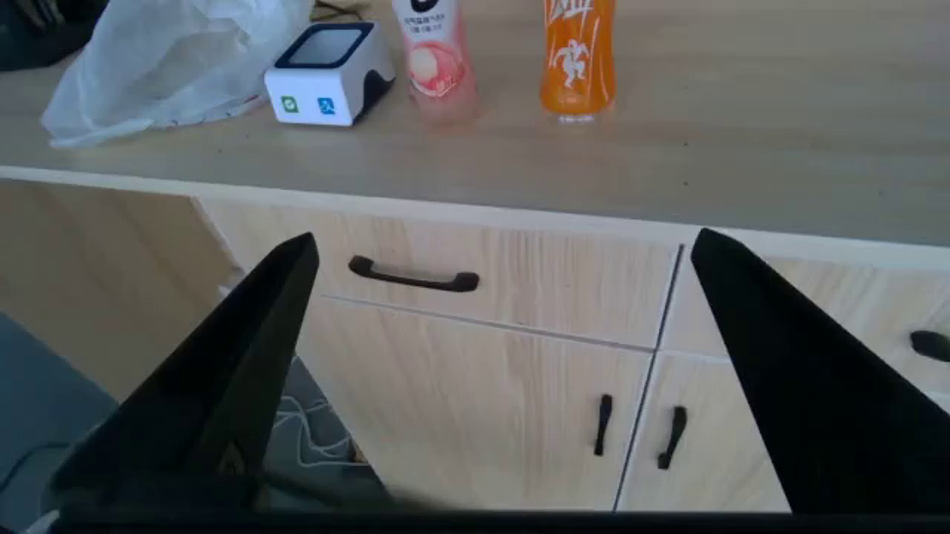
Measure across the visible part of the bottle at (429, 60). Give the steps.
Actual size: about 5.5 cm
Edges: (406, 65), (468, 53)
Apparent size = sqrt((468 - 406)^2 + (65 - 53)^2) = 63 px
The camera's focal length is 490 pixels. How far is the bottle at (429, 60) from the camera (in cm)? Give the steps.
Distance = focal length * actual size / apparent size = 490 * 5.5 / 63 = 42.8 cm
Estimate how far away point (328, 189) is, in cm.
44.5
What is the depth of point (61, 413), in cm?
134.5
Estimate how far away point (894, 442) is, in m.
0.068
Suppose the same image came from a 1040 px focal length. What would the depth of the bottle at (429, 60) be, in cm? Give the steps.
Distance = focal length * actual size / apparent size = 1040 * 5.5 / 63 = 90.8 cm
